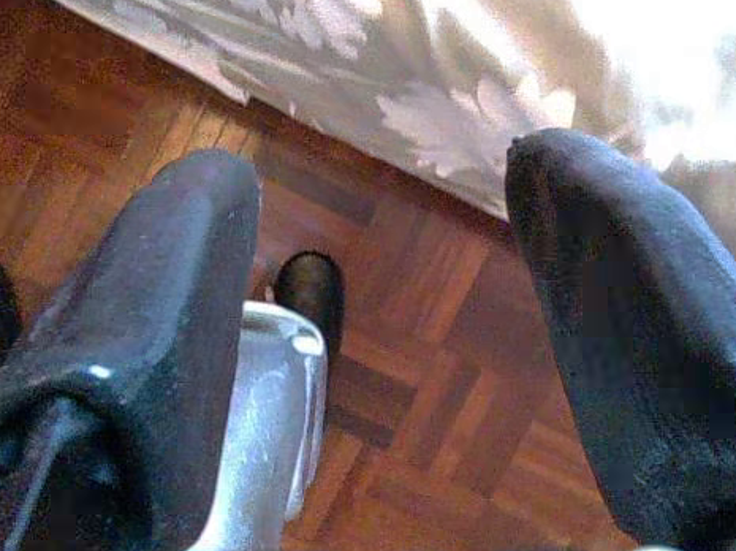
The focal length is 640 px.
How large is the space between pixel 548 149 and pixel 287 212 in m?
0.59

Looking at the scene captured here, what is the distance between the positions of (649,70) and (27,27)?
627 mm

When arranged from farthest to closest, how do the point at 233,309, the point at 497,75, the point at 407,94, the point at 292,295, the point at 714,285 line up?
the point at 292,295 → the point at 407,94 → the point at 497,75 → the point at 233,309 → the point at 714,285

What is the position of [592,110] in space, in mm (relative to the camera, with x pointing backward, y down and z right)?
(-269, -72, 97)

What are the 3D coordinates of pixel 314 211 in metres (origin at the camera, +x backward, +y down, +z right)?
(-0.664, -0.068, -0.057)

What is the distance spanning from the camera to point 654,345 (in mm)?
62

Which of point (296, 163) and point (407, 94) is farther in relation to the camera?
point (296, 163)

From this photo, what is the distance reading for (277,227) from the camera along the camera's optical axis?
0.67 m

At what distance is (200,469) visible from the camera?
0.07 m

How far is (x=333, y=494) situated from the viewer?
70.8 cm

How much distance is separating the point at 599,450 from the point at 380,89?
0.30m

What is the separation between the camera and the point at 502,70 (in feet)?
0.87

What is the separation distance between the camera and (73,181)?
0.66 metres

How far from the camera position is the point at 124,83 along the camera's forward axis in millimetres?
644

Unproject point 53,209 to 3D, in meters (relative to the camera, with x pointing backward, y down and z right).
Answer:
(-0.661, -0.069, -0.330)

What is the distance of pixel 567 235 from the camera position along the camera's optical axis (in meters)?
0.08

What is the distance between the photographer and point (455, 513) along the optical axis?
71.2 cm

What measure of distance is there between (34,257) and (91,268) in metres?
0.68

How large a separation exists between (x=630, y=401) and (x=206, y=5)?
1.106ft

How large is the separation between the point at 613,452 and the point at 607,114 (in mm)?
229

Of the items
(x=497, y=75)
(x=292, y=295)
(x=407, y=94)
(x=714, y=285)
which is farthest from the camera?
(x=292, y=295)

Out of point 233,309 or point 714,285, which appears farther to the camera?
point 233,309

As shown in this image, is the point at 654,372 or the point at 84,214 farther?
the point at 84,214
